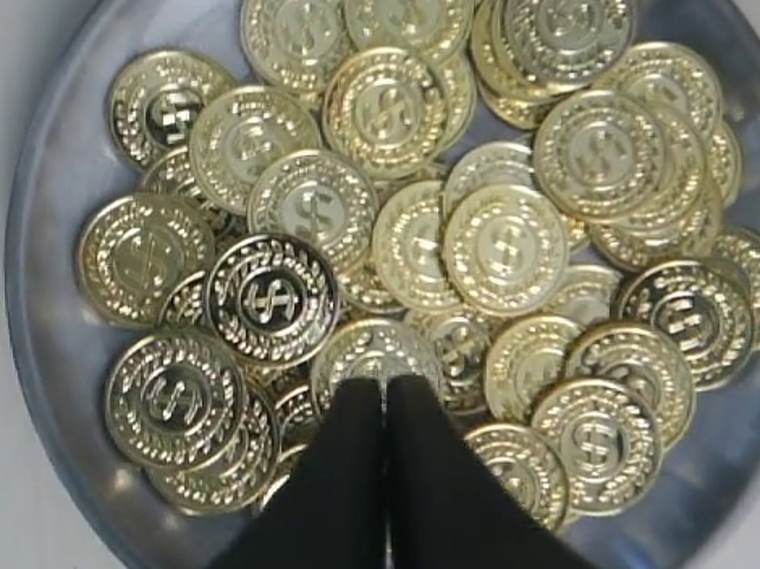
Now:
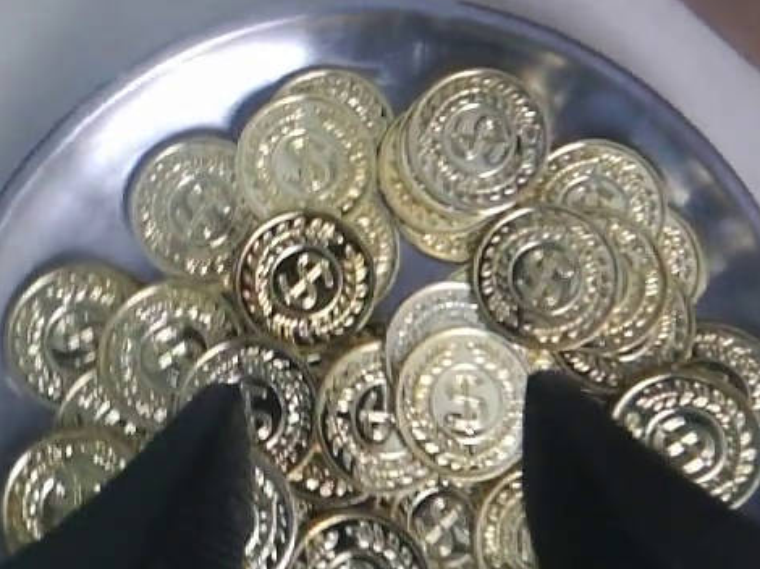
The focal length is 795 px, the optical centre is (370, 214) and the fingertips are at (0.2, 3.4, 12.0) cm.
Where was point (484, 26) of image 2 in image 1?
out of view
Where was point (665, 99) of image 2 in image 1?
[746, 19]
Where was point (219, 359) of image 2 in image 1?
[297, 163]
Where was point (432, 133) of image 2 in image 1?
[530, 4]
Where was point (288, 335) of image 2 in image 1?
[362, 157]
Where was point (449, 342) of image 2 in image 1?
[503, 194]
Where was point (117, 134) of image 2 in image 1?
out of view
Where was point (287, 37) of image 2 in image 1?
out of view
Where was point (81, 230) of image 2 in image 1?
[193, 20]
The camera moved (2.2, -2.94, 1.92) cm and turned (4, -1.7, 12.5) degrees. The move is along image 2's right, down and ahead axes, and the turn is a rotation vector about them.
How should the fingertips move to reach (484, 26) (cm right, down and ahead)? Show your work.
Same point in image 1: out of view, so can't triangulate
Estimated depth ≈ 19.6 cm
Right of the camera = (x - centre x) · depth / focal length = (484 - 370) · 19.6 / 795 = 2.8 cm
Down from the camera = (y - centre y) · depth / focal length = (26 - 214) · 19.6 / 795 = -4.6 cm
Offset = (right, down, depth) - fingertips = (2.8, -4.6, 19.6) - (0.2, 3.4, 12.0) = (2.6, -8.0, 7.6) cm
Between the fingers? no
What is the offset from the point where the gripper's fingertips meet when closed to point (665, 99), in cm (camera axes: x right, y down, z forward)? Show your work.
Same point in image 1: (746, 19)
Lens distortion: small
With the camera's turn undone = (746, 19) rotated by (-4, 1.7, -12.5) degrees = (723, -4)
Parallax in y = -4 - 99 = -103 px
Pixels from centre = -4 - 214 = -218 px
Depth = (focal length · move down - pixels from centre · move ahead) / parallax = (795 · (-2.94) - (-218) · 1.92) / (-103) = (-2337.3 - (-418.56)) / (-103) = -1918.74 / (-103) = 18.6 cm
Right of the camera = (x - centre x) · depth / focal length = (665 - 370) · 18.6 / 795 = 6.9 cm
Down from the camera = (y - centre y) · depth / focal length = (99 - 214) · 18.6 / 795 = -2.7 cm
Offset = (right, down, depth) - fingertips = (6.9, -2.7, 18.6) - (0.2, 3.4, 12.0) = (6.7, -6.1, 6.6) cm
Between the fingers? no
